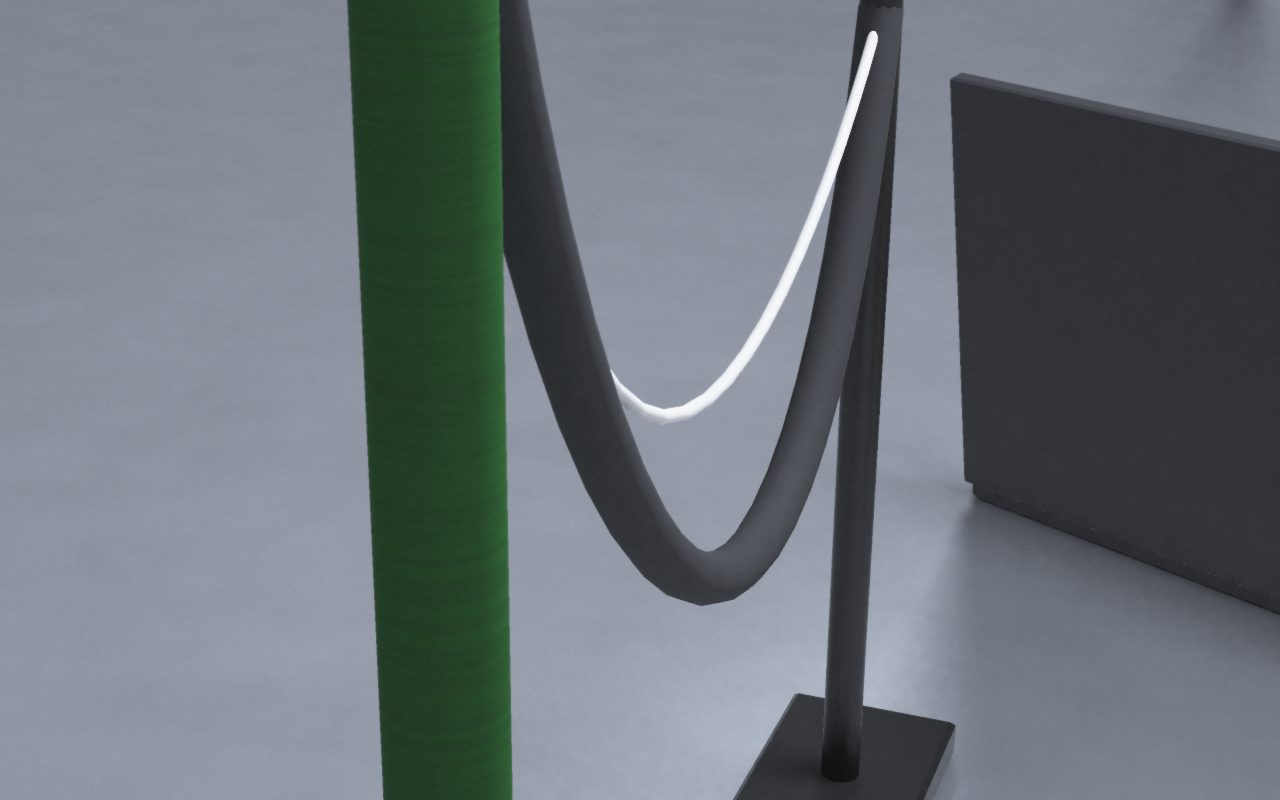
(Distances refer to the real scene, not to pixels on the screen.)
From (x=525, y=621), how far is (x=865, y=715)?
16.1 centimetres

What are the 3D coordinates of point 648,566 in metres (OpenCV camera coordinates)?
(0.002, 0.038, 0.464)

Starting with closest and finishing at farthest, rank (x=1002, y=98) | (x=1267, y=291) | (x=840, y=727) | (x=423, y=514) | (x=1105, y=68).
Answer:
(x=423, y=514)
(x=840, y=727)
(x=1267, y=291)
(x=1002, y=98)
(x=1105, y=68)

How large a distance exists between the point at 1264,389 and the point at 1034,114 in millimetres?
142

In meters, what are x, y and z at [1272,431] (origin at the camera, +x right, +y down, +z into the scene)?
(0.249, 0.012, 0.808)

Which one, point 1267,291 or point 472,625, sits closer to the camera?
point 472,625

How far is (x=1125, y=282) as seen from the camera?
0.831 metres

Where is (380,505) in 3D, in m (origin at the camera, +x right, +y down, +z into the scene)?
(-0.043, 0.018, 0.343)

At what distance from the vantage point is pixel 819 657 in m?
0.810

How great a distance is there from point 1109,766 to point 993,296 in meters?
0.231

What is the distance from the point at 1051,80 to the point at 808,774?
1121 millimetres

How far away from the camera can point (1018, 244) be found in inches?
34.01

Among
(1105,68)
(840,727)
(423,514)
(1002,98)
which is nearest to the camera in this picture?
(423,514)

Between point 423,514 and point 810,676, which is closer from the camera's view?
point 423,514

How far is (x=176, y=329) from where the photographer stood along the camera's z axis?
1146 mm

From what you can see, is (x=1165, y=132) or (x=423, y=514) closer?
(x=423, y=514)

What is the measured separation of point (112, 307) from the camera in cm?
117.8

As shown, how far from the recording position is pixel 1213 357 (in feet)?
2.672

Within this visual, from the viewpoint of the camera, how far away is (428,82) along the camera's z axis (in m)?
0.312

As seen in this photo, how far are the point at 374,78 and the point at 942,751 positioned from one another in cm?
46.7

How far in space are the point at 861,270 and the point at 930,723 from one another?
0.681ft

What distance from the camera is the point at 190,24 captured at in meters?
1.887

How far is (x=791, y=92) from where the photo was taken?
1.667m
